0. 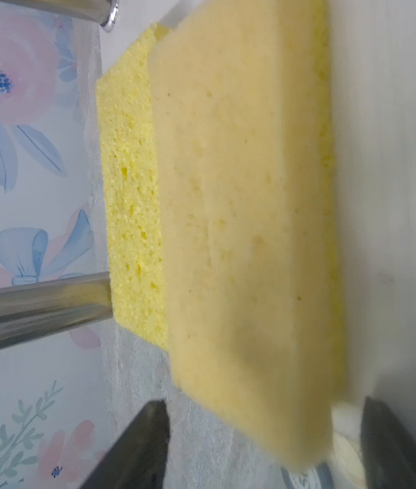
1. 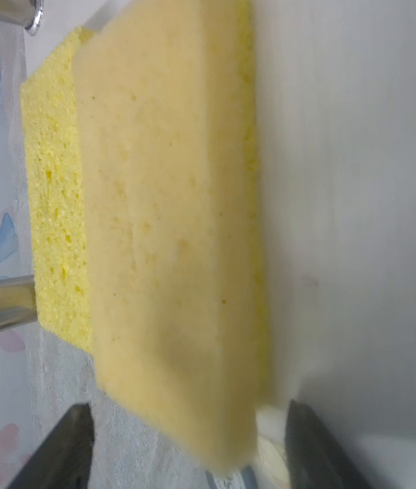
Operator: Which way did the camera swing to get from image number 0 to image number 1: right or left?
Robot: right
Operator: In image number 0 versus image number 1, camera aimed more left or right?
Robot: left
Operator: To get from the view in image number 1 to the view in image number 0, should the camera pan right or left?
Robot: left
